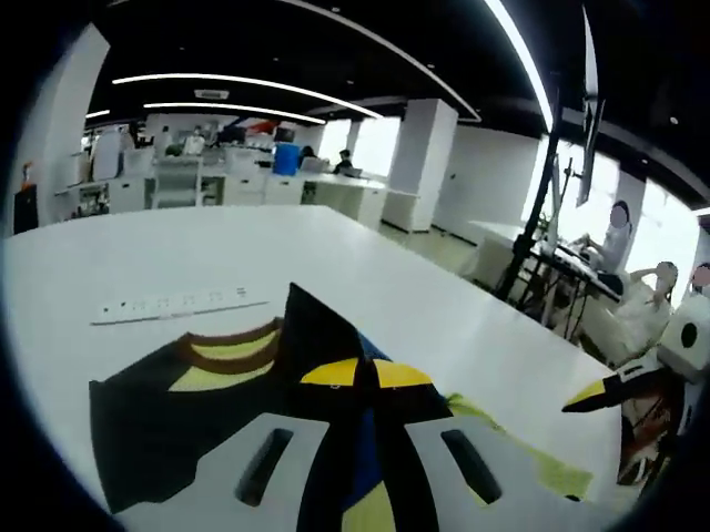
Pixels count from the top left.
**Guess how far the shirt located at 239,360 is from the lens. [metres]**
0.20

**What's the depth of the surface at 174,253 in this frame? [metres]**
0.35

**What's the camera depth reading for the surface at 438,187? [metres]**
4.49

